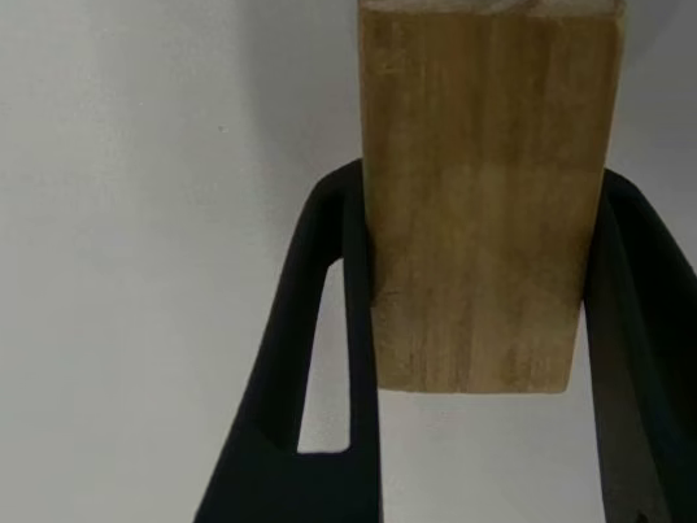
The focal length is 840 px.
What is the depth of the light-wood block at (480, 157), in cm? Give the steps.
Real size ≈ 2.8 cm
Opposite edges: (362, 157), (605, 157)
Size in pixels = 605 - 362 = 243 px
Distance from the camera = focal length · real size / size in pixels = 840 · 2.8 / 243 = 9.7 cm
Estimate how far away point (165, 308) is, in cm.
16.0
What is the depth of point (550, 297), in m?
0.109
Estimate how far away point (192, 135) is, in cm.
13.8
